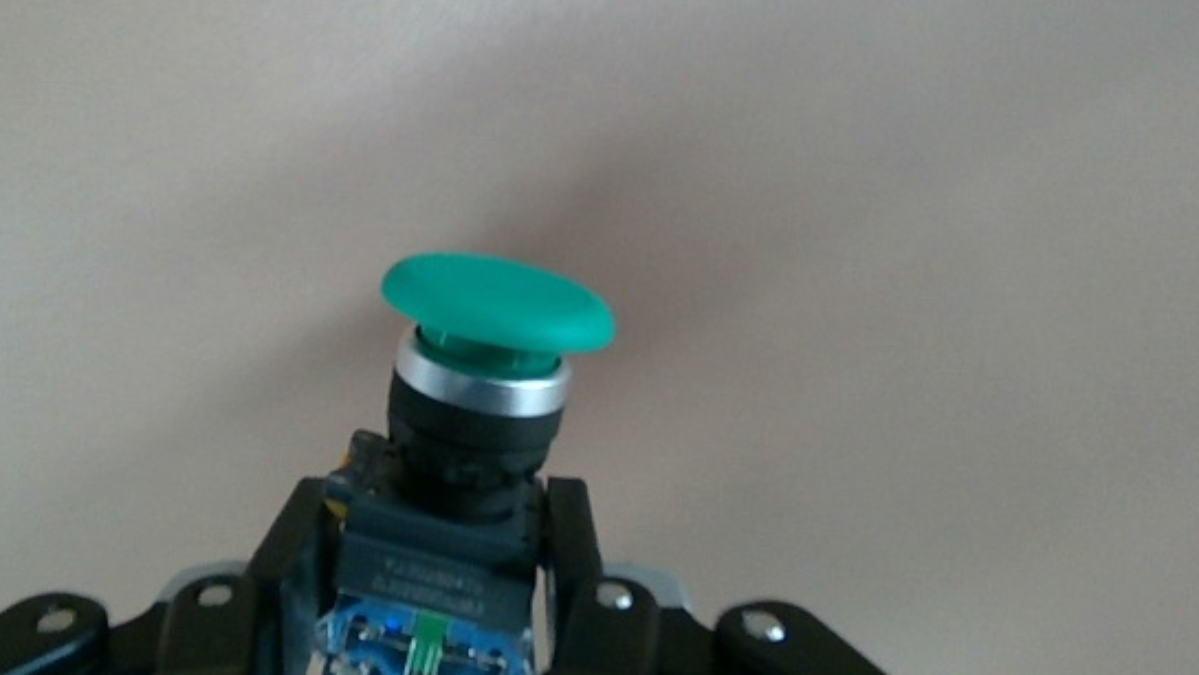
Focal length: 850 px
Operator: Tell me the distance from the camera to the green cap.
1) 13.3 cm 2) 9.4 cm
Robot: 1
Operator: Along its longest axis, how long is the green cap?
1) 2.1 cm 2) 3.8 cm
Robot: 2
